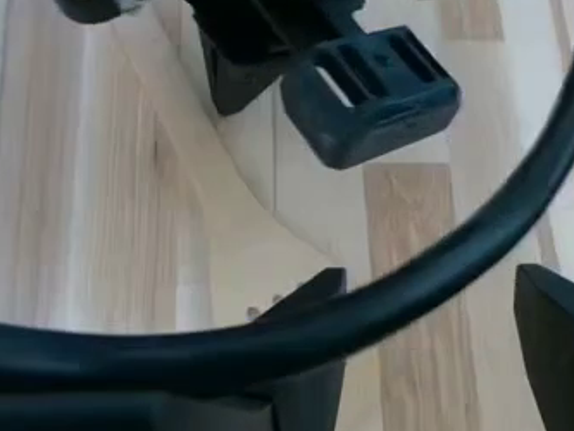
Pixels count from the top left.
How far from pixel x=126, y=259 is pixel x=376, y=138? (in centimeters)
It comes to 14.0 centimeters.
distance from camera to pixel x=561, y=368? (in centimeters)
Depth: 7.9 centimeters.
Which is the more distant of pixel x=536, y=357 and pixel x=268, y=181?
Pixel x=268, y=181 is further away.
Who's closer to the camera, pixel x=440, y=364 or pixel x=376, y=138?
That would be pixel x=376, y=138.
